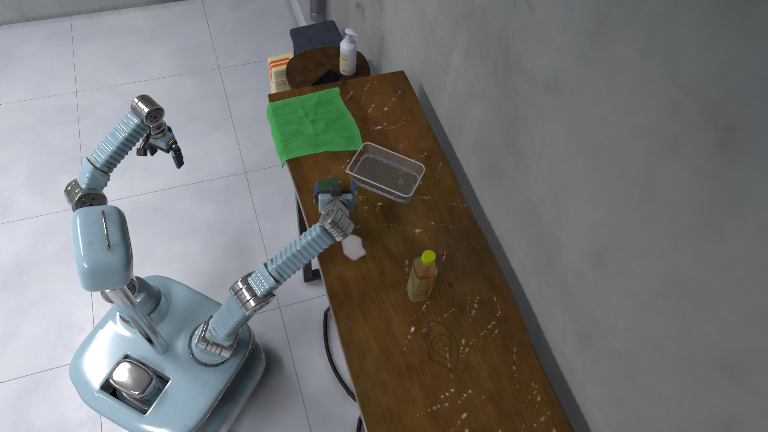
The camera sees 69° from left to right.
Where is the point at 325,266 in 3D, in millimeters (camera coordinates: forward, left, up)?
(1623, 170, -146)

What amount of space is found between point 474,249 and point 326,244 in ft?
1.590

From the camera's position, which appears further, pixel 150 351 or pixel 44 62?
pixel 44 62

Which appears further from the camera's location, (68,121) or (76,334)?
(68,121)

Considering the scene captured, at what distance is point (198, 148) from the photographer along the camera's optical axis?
304.0 cm

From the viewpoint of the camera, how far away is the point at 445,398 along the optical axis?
4.766 ft

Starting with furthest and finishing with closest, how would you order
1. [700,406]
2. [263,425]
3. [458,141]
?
[263,425] → [458,141] → [700,406]

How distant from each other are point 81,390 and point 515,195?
5.027 feet

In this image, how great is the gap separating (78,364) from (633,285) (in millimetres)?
1743

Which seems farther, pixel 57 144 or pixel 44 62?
pixel 44 62

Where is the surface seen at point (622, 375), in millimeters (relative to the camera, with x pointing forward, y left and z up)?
(1299, -553, -370)

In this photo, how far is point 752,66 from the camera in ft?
2.654

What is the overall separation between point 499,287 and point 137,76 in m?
2.630

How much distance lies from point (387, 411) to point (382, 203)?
0.630 m

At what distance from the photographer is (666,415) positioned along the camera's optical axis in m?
1.179

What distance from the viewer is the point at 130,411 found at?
182.0 cm

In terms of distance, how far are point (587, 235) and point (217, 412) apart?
1594mm

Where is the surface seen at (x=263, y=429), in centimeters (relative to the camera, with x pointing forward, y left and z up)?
(231.5, 49.8, -88.3)

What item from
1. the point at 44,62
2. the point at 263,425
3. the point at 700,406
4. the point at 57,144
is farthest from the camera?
the point at 44,62

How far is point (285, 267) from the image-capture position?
146.9 centimetres

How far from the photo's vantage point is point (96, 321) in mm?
2496

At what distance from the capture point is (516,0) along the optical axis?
1360mm

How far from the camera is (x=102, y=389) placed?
1.868 meters
